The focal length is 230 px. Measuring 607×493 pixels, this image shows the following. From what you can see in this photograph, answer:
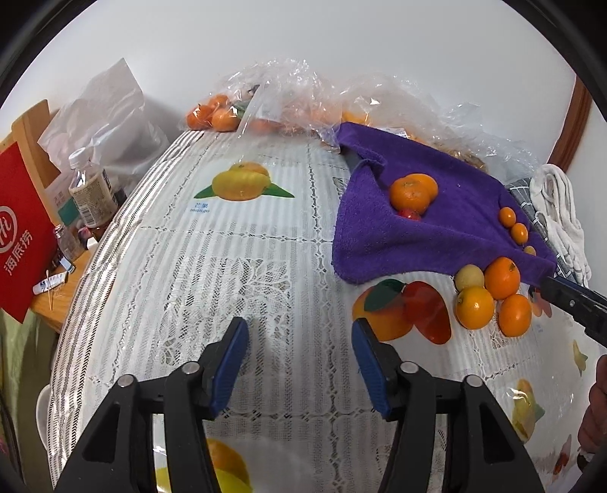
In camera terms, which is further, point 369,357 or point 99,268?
point 99,268

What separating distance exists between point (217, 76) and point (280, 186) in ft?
1.04

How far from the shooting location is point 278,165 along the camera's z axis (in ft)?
0.76

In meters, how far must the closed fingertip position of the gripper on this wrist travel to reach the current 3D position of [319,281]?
0.03

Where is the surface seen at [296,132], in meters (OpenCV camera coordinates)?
(-0.004, -0.170, 0.269)

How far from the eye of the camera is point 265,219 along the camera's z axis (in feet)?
0.59

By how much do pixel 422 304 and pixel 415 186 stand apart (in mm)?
111

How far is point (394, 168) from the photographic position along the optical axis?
26.9cm

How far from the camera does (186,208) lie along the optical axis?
0.17m

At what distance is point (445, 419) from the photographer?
0.10m

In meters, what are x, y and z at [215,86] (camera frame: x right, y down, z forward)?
(-0.126, -0.263, 0.255)

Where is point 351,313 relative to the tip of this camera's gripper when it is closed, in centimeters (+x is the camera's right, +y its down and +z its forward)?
(3.2, -0.4, 1.1)

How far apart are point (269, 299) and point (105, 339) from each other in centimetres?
11.0

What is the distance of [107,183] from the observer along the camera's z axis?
9.09 inches

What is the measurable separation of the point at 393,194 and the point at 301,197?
86mm

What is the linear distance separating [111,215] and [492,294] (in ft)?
1.54

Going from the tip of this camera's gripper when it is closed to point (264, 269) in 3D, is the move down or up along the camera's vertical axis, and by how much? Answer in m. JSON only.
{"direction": "up", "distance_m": 0.031}

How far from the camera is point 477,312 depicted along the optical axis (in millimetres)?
128

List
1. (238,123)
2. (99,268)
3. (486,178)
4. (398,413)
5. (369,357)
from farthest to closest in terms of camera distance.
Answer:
(486,178), (238,123), (99,268), (369,357), (398,413)

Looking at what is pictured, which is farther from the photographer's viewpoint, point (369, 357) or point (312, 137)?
point (312, 137)

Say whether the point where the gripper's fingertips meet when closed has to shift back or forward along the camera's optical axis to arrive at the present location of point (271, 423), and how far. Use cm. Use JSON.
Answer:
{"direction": "back", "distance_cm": 3.5}

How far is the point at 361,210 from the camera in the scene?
0.15 m

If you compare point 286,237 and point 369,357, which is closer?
point 369,357

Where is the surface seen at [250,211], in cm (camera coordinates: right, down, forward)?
(-4.0, -4.2, 18.3)

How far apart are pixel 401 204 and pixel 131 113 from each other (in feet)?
1.32

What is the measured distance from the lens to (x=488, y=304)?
12.9 centimetres

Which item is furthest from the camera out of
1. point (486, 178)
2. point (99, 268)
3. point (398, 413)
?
point (486, 178)
